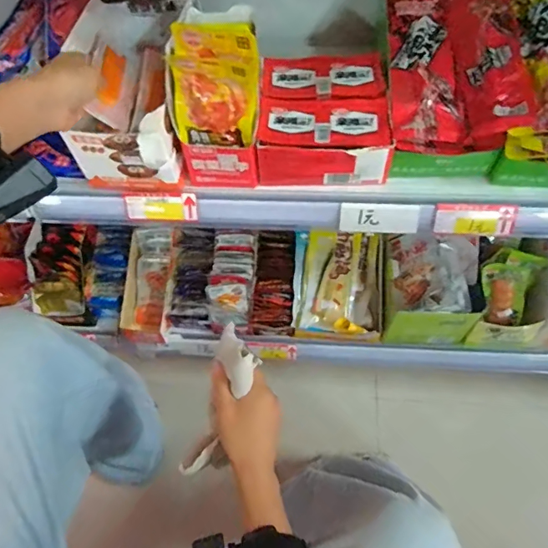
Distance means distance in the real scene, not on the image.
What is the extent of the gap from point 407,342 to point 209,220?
41.8 centimetres

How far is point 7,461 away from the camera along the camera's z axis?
485mm

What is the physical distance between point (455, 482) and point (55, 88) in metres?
1.238

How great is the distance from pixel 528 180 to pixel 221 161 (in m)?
0.343

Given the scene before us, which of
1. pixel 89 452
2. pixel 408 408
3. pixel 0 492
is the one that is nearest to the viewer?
pixel 0 492

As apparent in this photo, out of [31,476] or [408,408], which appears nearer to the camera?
[31,476]

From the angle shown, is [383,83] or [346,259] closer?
[383,83]

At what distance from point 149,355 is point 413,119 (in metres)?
0.721

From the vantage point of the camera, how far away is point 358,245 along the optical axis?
0.802 meters

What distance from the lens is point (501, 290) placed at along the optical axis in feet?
2.311

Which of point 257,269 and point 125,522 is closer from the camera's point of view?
point 257,269

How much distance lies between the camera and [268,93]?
1.782 feet

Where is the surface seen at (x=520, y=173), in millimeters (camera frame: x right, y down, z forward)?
(275, -112, 519)

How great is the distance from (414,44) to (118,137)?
36.3 centimetres

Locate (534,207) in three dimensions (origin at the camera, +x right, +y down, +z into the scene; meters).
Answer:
(0.297, -0.076, 0.533)

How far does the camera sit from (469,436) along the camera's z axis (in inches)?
47.61

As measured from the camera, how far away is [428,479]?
1.241 m

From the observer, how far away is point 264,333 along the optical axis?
810 millimetres

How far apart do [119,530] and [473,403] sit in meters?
0.912

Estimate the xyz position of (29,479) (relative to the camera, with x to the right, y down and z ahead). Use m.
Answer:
(-0.257, 0.216, 0.490)

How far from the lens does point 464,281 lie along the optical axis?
0.718 m

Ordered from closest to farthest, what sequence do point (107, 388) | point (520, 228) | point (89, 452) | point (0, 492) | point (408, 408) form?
1. point (0, 492)
2. point (520, 228)
3. point (107, 388)
4. point (89, 452)
5. point (408, 408)

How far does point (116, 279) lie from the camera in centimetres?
83.4
